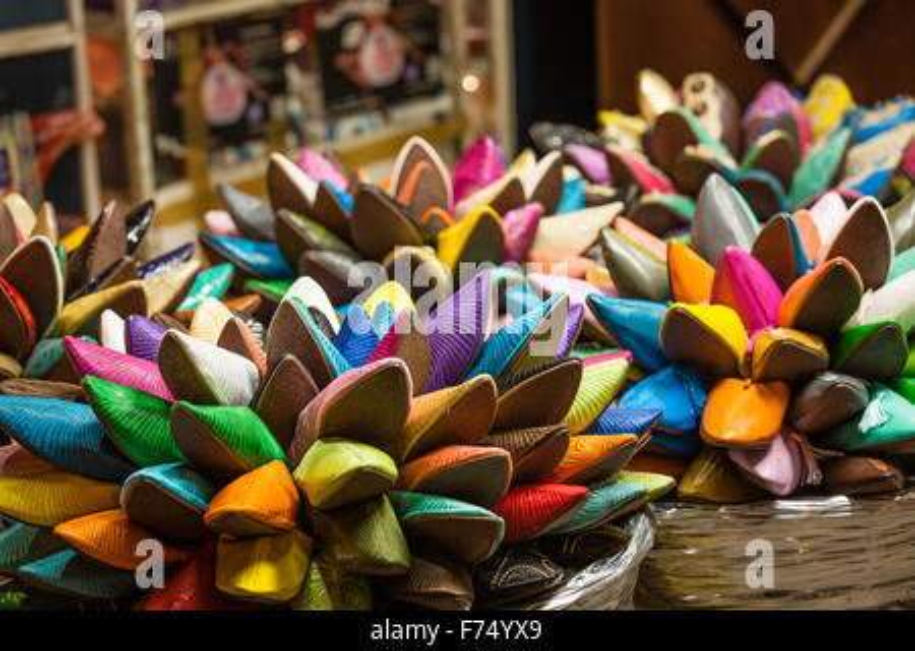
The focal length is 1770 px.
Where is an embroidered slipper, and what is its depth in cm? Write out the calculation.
Position in the image: (112, 540)
Edge pixels: (57, 525), (188, 558)
Span in pixels = sqrt((188 - 57)^2 + (558 - 525)^2) = 135 px
Physical span ≈ 11.0 cm
Distance from the camera = focal length * physical span / span in pixels = 1770 * 11.0 / 135 = 144.2 cm
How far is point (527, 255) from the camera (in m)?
2.046
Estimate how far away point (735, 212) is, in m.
1.923
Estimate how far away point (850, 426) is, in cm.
171.8
